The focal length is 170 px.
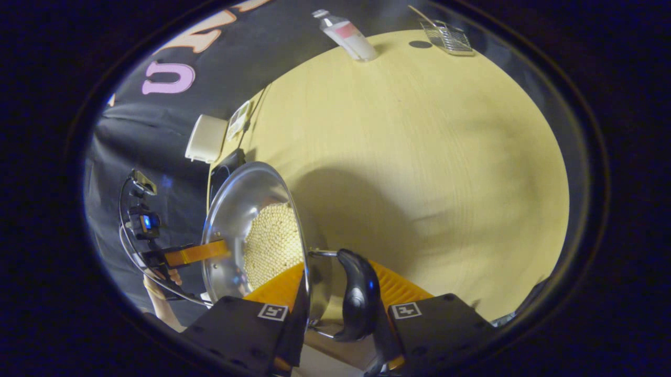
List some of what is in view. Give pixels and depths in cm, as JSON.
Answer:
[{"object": "pot", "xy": [236, 209], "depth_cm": 24.5}]

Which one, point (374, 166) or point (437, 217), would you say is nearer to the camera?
point (437, 217)

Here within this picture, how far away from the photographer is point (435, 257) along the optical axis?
17.5 centimetres

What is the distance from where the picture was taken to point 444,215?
178mm

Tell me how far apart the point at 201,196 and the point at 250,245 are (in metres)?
0.883

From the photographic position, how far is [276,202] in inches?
9.29

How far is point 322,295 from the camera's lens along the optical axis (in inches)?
4.23

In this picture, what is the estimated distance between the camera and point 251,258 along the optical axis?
24.3 centimetres

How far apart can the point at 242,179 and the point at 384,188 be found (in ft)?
0.656

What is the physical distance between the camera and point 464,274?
5.76 inches

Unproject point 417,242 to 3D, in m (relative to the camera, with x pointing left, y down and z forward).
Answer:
(-0.105, 0.074, 0.192)

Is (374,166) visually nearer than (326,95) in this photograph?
Yes

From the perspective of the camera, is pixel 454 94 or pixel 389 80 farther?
pixel 389 80

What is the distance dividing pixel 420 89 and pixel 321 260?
304mm

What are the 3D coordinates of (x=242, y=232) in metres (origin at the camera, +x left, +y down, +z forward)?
(0.166, 0.081, 0.260)

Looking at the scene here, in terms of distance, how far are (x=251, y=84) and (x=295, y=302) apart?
723mm

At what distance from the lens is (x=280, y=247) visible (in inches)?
8.27

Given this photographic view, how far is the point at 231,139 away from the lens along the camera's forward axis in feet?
1.794
